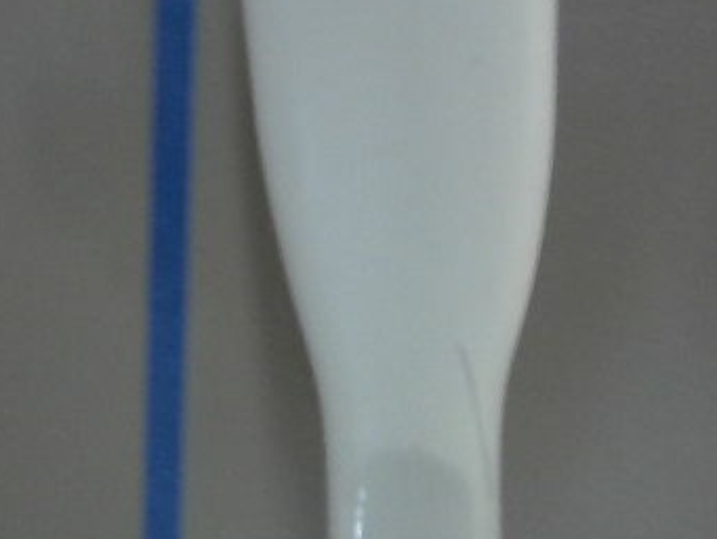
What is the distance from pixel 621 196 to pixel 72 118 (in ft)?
0.43

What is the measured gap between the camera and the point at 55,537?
25.5 cm

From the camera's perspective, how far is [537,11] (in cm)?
14.7

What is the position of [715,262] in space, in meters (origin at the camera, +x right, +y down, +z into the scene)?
(0.083, -0.002, 0.230)

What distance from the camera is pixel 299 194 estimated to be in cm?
14.6

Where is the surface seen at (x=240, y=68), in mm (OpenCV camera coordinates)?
(-28, -47, 226)

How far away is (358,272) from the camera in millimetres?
144

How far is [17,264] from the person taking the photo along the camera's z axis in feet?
0.79

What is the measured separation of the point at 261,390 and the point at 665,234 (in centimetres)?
10.4

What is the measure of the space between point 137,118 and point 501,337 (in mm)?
121

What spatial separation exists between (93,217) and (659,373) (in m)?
0.14

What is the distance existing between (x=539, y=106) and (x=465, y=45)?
16 mm

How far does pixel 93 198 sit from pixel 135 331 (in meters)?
0.04

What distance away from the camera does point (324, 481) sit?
9.70 inches

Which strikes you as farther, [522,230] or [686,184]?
[686,184]

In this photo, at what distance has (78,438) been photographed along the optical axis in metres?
0.25

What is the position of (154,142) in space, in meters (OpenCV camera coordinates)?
(-0.049, -0.031, 0.231)

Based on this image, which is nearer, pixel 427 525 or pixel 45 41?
pixel 427 525

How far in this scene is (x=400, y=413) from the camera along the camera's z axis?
14.4cm

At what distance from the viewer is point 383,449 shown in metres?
0.14

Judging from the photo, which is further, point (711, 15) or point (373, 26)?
point (711, 15)
